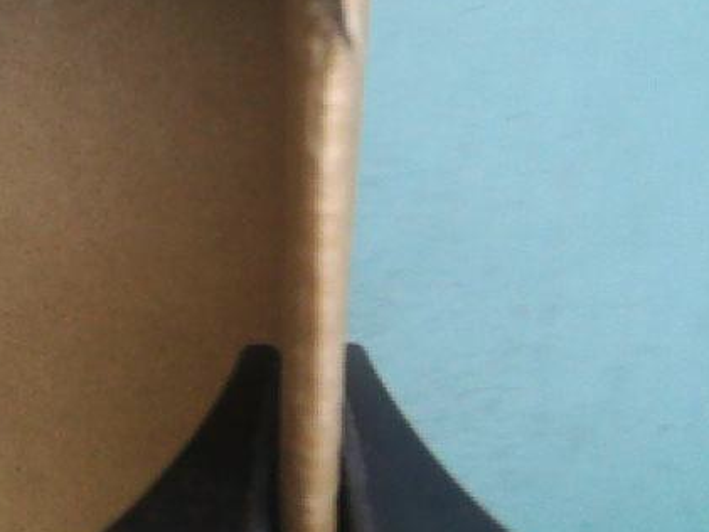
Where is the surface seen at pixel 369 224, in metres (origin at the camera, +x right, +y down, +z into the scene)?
(0.005, -0.014, 0.285)

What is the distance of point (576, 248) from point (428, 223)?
0.181ft

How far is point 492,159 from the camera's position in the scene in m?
0.294

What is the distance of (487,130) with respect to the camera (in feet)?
0.963

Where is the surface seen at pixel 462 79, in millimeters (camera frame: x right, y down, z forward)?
(38, -65, 290)

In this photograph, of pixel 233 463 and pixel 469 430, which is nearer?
pixel 233 463

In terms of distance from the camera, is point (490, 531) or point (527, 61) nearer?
point (490, 531)

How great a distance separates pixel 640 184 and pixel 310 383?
25.0cm

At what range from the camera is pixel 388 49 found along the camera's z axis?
0.284 metres

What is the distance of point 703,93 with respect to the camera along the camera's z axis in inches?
12.29

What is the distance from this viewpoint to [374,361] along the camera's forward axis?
28.7 cm

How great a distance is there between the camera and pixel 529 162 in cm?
29.8

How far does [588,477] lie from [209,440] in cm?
24.2

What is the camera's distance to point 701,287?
315 mm

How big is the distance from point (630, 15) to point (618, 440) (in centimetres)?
15.2

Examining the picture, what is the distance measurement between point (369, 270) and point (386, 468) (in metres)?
0.198

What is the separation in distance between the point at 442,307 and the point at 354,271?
33 mm

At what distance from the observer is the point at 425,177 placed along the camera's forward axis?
0.289m

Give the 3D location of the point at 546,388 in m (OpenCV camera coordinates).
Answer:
(0.066, 0.042, 0.302)

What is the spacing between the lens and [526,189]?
29.8cm
